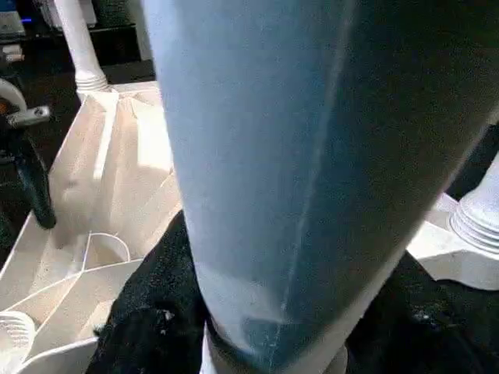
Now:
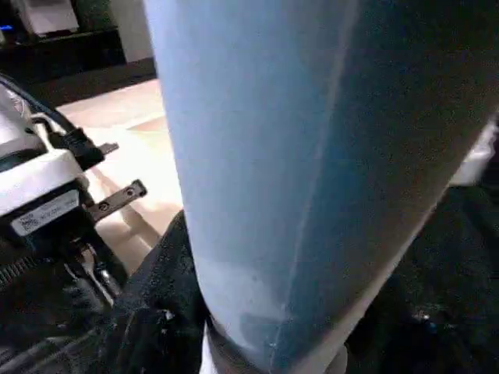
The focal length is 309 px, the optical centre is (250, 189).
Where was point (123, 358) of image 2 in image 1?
on the gripper
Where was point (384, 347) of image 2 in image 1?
on the gripper
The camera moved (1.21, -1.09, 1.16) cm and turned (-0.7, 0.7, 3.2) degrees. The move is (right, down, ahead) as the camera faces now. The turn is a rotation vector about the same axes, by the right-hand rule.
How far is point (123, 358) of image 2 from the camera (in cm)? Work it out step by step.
Same point in image 1: it moves with the camera, so can't triangulate
Estimated depth ≈ 6.1 cm
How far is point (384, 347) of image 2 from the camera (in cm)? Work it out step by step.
Same point in image 1: it moves with the camera, so can't triangulate
Estimated depth ≈ 7.6 cm
